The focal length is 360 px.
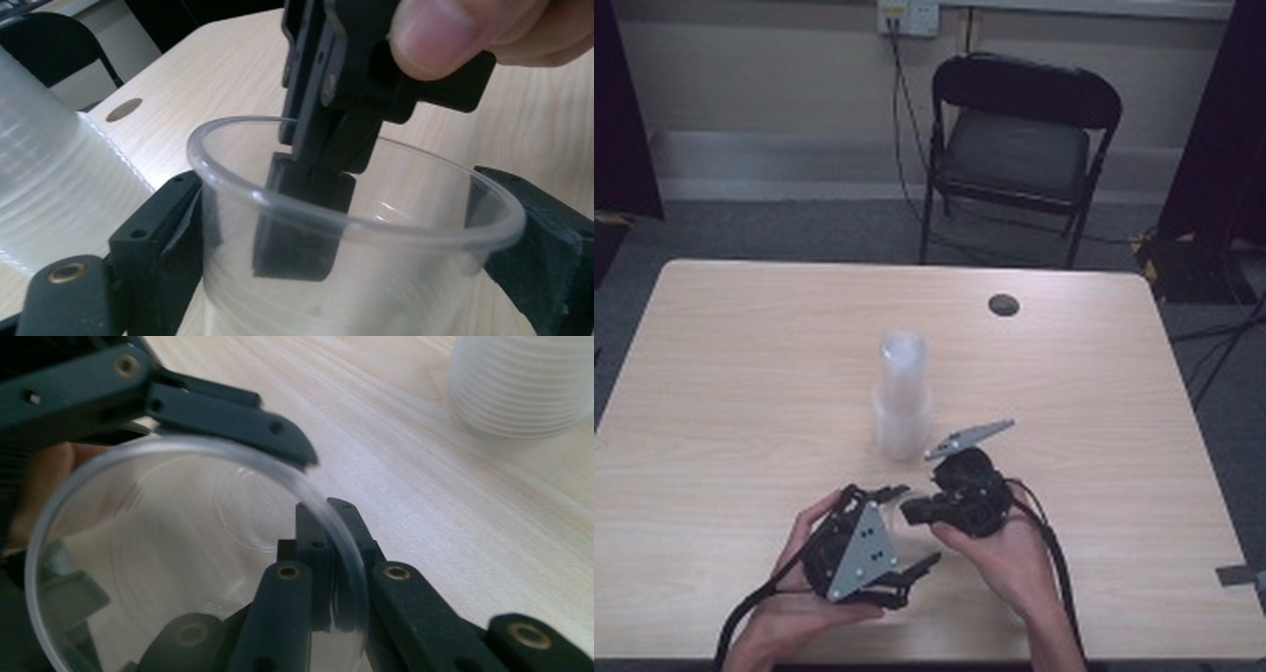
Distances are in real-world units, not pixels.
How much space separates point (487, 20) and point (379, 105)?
2.7cm

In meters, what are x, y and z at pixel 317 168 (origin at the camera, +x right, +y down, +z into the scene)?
(0.006, 0.000, 0.099)

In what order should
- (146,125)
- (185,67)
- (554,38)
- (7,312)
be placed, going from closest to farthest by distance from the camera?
(554,38) < (7,312) < (146,125) < (185,67)

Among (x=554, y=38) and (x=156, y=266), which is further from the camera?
(x=554, y=38)

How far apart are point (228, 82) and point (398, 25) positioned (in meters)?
0.343

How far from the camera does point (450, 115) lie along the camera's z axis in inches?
8.91

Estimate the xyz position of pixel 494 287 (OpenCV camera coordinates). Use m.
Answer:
(0.080, 0.048, 0.141)

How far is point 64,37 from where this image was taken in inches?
36.17

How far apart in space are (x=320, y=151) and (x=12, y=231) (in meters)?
0.138

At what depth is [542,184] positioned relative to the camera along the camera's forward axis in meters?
0.168

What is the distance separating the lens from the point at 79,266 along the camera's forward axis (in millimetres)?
66

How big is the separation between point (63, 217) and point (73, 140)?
0.113ft

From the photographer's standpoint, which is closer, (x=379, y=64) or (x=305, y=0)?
(x=379, y=64)

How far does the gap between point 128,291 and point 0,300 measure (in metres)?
0.263

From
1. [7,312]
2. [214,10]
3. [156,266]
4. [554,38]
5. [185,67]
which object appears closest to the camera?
[156,266]

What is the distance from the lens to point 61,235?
157 millimetres

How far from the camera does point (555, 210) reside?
73 mm

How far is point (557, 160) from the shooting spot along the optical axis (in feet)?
0.571

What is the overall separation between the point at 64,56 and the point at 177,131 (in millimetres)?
815

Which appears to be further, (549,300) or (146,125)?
(146,125)

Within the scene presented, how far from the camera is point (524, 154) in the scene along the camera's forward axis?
184mm

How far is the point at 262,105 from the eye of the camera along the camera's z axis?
32.6cm

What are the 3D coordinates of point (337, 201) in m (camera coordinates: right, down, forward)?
(0.012, 0.010, 0.105)
